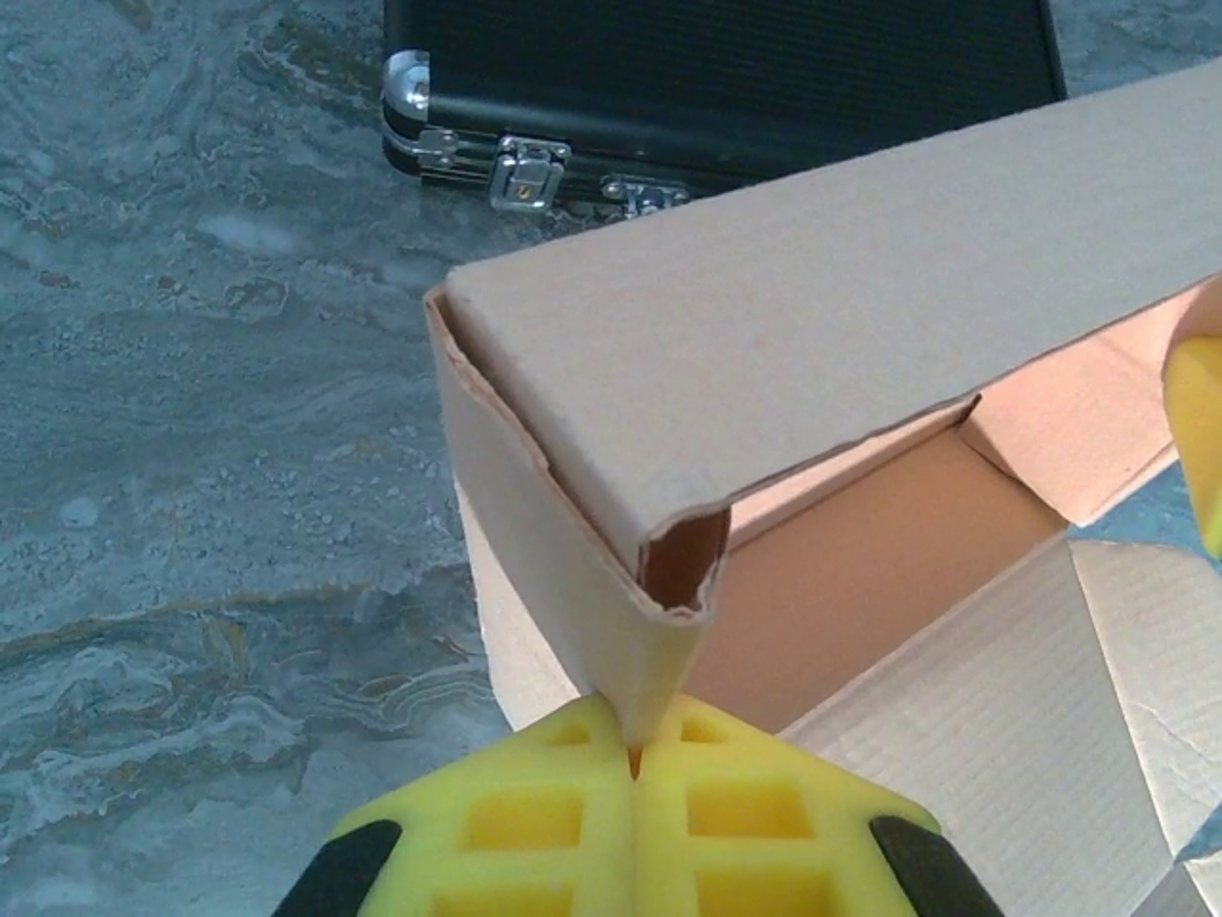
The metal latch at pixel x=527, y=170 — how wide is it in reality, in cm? 2.6 cm or so.
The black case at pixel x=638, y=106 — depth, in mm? Somewhere near 268 mm.
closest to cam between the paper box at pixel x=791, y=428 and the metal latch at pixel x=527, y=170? Looks like the paper box.
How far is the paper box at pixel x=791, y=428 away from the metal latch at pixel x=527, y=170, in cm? Just about 23.5 cm.
